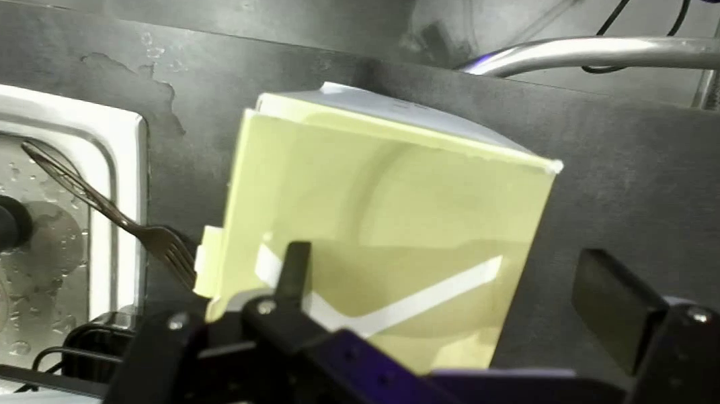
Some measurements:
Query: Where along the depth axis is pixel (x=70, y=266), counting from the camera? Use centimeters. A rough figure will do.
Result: 51 cm from the camera.
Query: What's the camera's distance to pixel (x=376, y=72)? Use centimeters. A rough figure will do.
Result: Pixel (x=376, y=72) sits about 32 cm away.
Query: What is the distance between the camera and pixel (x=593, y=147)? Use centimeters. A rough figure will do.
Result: The depth is 32 cm.
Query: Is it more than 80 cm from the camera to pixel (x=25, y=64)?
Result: No.
